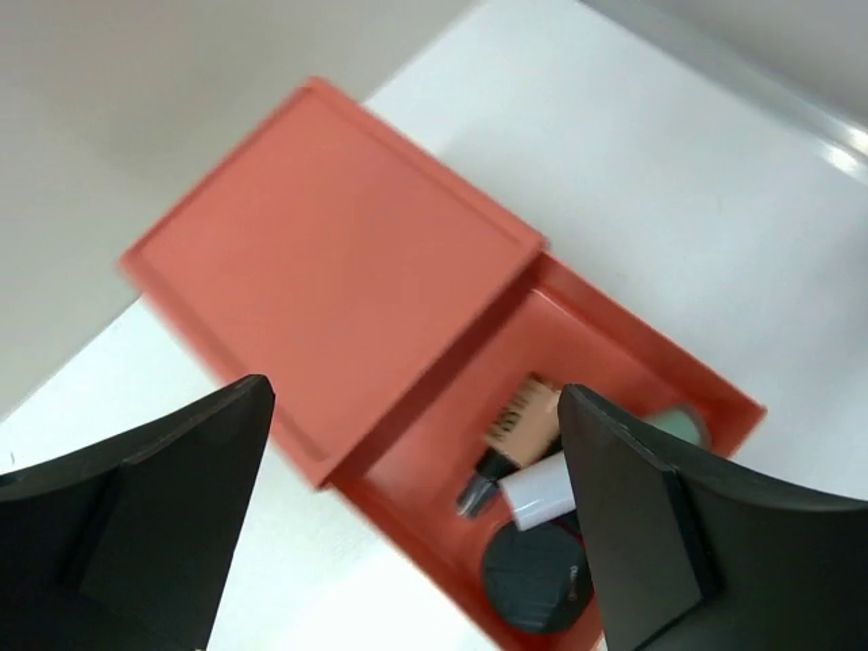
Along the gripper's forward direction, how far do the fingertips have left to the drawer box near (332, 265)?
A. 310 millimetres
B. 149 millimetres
B
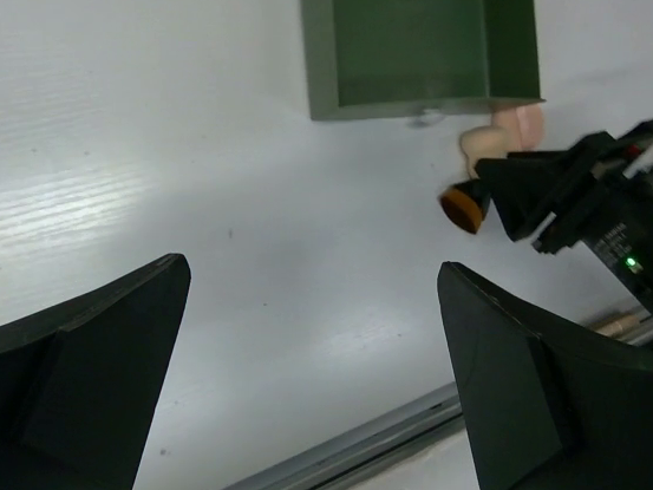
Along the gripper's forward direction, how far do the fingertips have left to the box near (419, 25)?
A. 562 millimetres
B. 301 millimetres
B
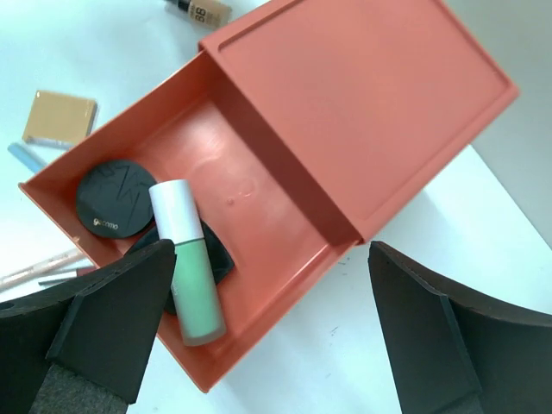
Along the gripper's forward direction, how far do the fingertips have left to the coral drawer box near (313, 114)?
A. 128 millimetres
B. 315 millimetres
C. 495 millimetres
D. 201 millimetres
A
